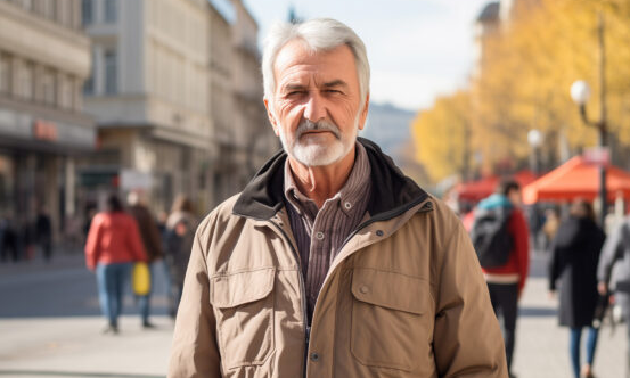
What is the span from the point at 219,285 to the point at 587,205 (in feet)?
27.1

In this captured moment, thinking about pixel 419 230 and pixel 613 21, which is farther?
pixel 613 21

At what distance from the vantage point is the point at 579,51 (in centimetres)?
3553

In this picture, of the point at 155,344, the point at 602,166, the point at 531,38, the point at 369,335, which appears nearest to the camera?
the point at 369,335

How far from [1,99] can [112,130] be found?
53.9 feet

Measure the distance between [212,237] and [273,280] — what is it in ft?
1.00

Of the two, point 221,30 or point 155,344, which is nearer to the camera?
point 155,344

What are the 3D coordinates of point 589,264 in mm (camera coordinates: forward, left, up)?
(10285, -2606, -719)

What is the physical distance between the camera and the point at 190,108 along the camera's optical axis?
6135 cm

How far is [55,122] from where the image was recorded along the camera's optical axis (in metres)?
40.7

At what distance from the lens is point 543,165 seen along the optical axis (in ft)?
196

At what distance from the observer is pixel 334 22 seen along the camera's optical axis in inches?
126

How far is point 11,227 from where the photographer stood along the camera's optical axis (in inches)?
1387

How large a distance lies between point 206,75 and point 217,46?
17.1ft

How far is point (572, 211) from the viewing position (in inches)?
424

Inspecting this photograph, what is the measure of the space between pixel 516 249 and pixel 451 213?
6.82m

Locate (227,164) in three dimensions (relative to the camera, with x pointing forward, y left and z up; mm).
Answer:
(72619, 5881, 1642)

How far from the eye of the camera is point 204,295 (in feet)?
10.8

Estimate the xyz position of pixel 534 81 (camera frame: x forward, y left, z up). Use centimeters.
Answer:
(4897, -995, 487)

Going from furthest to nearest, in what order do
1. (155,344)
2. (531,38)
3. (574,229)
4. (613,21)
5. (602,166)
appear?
(531,38)
(613,21)
(602,166)
(155,344)
(574,229)

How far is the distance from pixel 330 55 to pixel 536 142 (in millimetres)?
34482

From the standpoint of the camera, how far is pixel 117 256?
1454cm

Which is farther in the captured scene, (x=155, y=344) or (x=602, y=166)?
(x=602, y=166)
